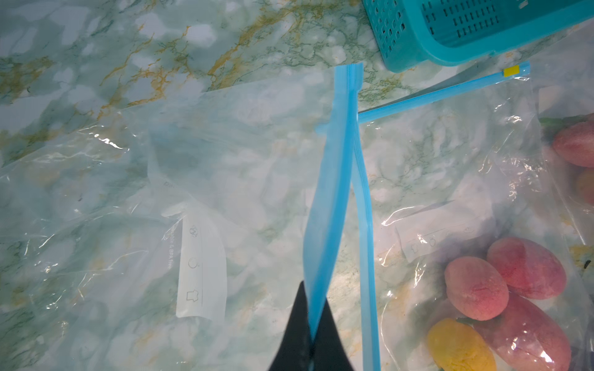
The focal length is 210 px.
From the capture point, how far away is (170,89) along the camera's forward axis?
239 mm

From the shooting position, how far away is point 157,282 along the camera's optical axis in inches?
9.24

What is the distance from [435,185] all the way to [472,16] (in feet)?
0.724

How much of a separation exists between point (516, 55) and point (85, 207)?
575 mm

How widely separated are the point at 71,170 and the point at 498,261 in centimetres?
50.4

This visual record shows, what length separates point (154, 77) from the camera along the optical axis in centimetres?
23.8

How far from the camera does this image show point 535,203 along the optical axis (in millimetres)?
290

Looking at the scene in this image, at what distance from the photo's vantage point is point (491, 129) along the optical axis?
284 mm

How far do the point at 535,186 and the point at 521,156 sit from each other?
0.045m

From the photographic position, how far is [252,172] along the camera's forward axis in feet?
0.814

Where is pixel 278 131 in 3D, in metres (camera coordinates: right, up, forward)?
(-0.034, 0.049, 0.252)

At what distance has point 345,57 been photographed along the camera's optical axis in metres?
0.262

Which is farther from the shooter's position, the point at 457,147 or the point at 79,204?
the point at 457,147

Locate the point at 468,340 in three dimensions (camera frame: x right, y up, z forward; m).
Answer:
(0.182, -0.176, 0.235)

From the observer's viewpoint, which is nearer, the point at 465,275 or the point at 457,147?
the point at 465,275

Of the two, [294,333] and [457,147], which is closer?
[294,333]

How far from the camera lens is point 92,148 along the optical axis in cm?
23.0
